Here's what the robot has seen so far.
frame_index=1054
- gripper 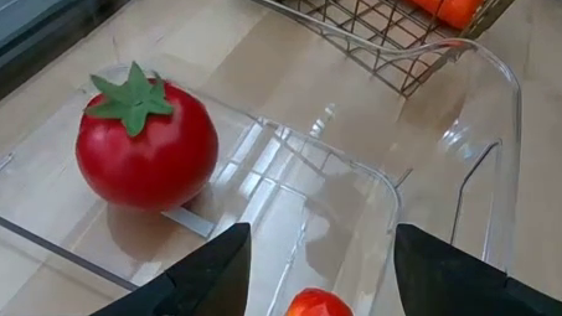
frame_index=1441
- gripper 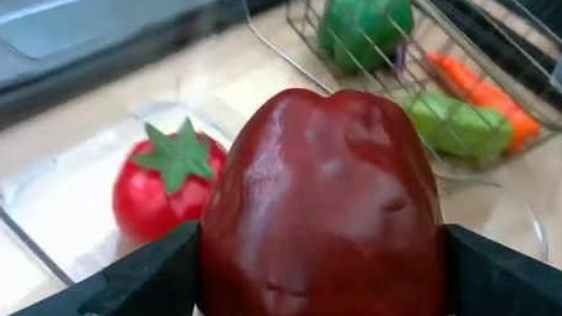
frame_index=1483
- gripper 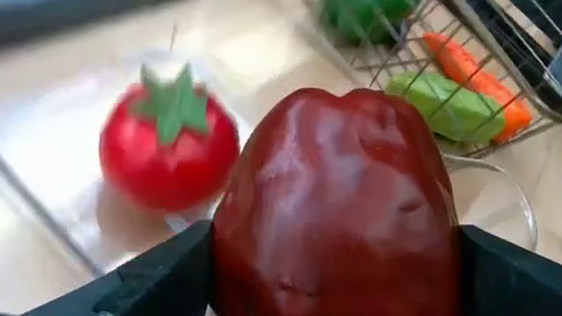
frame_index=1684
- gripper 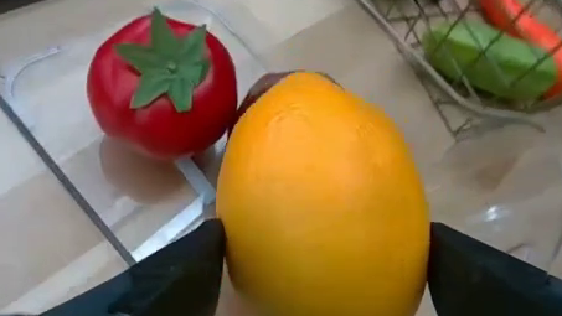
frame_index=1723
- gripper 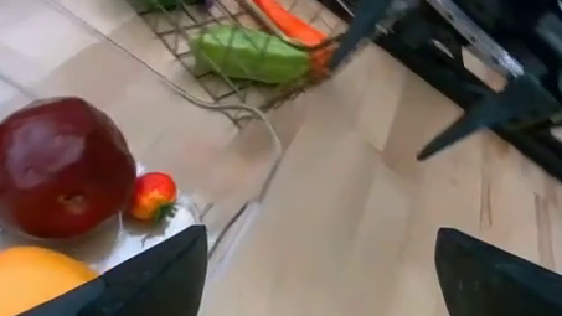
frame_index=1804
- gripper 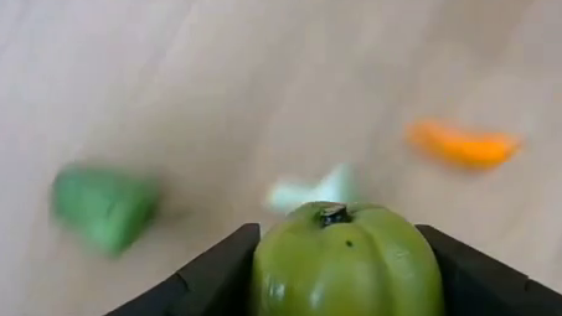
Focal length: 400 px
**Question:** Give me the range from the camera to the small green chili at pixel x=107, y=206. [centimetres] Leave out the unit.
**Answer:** 13.1

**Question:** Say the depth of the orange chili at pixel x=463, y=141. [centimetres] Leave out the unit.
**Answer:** 18.7

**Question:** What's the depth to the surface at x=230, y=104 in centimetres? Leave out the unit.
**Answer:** 16.4

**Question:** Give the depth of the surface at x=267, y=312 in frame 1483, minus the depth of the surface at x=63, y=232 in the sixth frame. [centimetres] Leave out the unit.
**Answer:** -6.7

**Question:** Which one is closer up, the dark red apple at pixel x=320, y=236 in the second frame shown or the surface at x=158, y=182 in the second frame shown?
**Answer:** dark red apple at pixel x=320, y=236 in the second frame shown

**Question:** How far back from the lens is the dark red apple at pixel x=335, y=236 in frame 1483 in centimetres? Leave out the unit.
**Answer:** 8.1

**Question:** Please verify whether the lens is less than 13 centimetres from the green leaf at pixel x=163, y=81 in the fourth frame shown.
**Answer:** no

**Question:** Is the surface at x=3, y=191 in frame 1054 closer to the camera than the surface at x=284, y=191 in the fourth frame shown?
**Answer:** no

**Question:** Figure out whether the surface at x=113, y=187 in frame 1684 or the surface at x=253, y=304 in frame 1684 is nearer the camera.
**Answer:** surface at x=253, y=304 in frame 1684

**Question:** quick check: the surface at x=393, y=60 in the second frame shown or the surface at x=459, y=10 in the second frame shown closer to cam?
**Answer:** surface at x=393, y=60 in the second frame shown

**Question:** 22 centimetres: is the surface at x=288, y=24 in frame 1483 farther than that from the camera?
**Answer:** yes

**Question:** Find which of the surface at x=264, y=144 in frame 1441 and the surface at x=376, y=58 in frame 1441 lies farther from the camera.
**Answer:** surface at x=376, y=58 in frame 1441

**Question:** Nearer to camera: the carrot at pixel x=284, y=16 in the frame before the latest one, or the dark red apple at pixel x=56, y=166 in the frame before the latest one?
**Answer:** dark red apple

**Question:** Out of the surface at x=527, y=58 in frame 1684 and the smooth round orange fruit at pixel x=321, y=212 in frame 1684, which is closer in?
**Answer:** smooth round orange fruit at pixel x=321, y=212 in frame 1684

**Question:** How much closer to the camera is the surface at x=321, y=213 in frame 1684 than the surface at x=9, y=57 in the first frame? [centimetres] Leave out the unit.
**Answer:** 18.4

